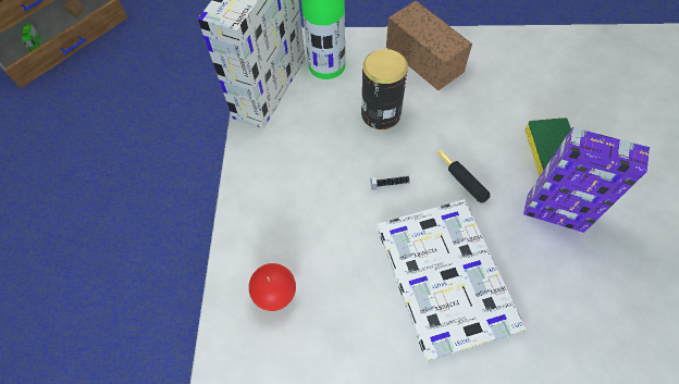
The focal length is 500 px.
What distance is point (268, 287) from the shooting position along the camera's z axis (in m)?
0.637

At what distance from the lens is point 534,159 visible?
2.565 ft

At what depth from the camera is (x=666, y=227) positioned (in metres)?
0.727

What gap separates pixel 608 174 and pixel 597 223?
159 millimetres

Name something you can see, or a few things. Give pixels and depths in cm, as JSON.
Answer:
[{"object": "box", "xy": [256, 33], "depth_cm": 68.7}, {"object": "bolt", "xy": [389, 182], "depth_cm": 75.9}, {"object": "book", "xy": [448, 280], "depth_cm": 68.3}, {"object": "bottle", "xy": [324, 22], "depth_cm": 76.1}]

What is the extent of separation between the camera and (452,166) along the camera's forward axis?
30.02 inches

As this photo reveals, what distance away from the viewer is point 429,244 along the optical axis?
708mm

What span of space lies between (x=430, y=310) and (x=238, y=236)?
295mm

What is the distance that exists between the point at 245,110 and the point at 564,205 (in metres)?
0.495

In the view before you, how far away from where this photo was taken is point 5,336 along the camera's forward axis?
4.702ft

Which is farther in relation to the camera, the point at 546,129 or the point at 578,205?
the point at 546,129

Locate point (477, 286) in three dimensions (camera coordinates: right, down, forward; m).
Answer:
(0.187, 0.129, 0.677)

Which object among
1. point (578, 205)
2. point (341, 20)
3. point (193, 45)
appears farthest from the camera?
point (193, 45)

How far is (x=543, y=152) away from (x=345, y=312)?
387mm

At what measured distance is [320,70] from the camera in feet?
2.808

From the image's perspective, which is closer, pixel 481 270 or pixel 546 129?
pixel 481 270

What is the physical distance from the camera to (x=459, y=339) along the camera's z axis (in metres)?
0.644

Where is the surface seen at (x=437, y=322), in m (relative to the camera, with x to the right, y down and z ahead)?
(0.130, 0.172, 0.655)
